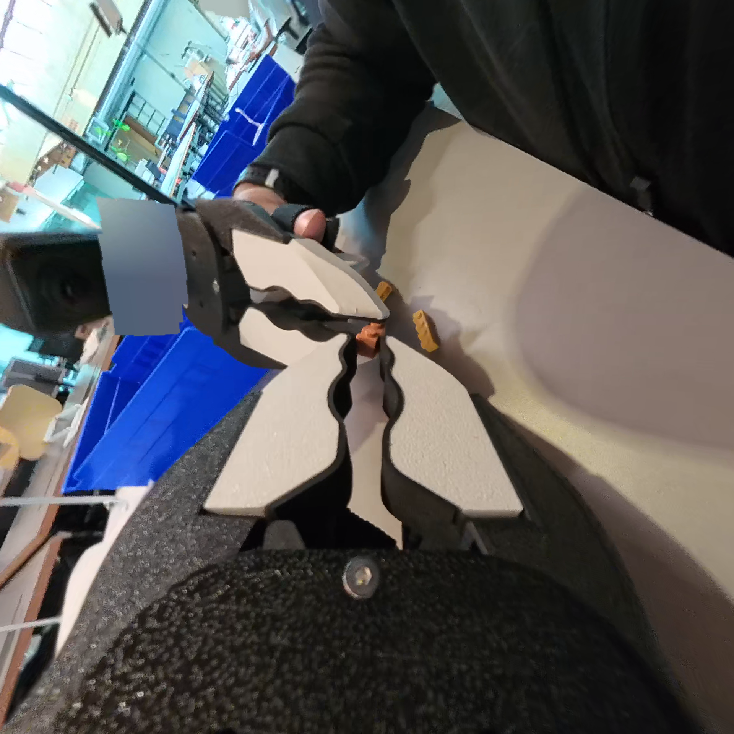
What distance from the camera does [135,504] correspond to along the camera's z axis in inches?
18.07

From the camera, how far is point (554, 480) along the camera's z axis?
0.225 ft

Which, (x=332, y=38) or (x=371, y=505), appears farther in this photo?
(x=332, y=38)

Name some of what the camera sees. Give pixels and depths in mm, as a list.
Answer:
- white table (556,258): 189 mm

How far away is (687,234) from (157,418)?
0.451m

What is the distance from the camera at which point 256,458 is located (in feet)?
0.239

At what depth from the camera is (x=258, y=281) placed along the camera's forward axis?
0.162 m

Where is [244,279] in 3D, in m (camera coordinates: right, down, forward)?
(-0.074, -0.053, 0.186)

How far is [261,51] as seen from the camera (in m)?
3.191

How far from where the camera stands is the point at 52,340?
2432 millimetres

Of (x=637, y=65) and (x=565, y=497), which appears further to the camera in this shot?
(x=637, y=65)

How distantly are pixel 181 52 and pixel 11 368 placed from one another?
5016 mm

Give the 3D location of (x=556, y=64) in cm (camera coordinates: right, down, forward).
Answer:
(8.9, -14.2, 14.5)

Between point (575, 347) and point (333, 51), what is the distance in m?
0.340

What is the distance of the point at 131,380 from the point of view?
20.37 inches

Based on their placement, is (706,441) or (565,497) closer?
(565,497)

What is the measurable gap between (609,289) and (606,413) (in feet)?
0.223

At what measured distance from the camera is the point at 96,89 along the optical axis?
4365 mm
